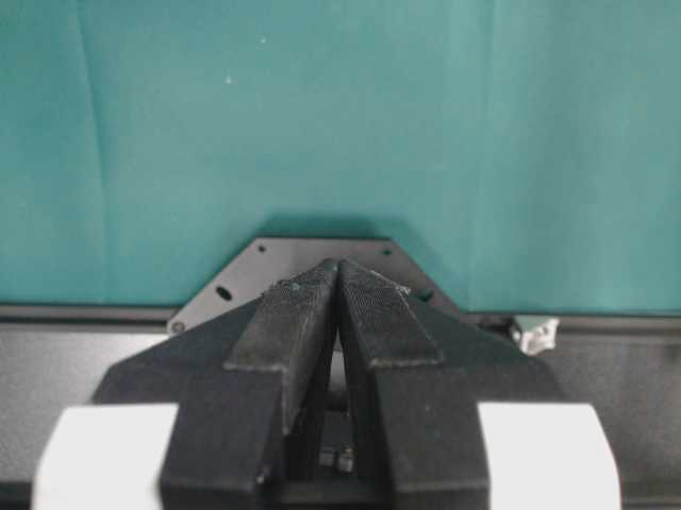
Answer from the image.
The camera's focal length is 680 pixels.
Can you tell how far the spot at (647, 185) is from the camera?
Approximately 0.434 metres.
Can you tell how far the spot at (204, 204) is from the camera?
Approximately 0.437 metres.
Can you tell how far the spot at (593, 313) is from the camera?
Approximately 0.466 metres.
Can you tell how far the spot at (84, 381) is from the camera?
Approximately 0.482 metres.
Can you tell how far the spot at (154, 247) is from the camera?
Approximately 0.447 metres.
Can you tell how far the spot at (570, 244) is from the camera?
Approximately 0.448 metres.
